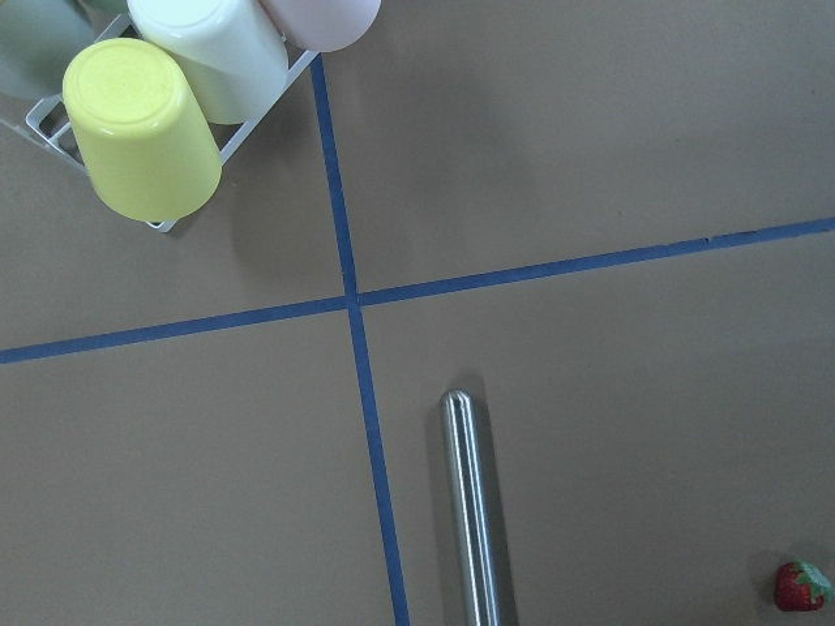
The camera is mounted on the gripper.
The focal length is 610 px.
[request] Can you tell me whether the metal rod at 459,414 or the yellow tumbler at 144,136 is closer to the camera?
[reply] the yellow tumbler
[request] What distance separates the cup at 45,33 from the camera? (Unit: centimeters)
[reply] 34.4 centimeters
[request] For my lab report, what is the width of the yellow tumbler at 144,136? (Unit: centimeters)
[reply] 6.4 centimeters
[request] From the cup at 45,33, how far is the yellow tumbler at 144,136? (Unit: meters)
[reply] 0.118 meters
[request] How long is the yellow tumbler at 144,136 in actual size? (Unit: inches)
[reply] 3.9 inches
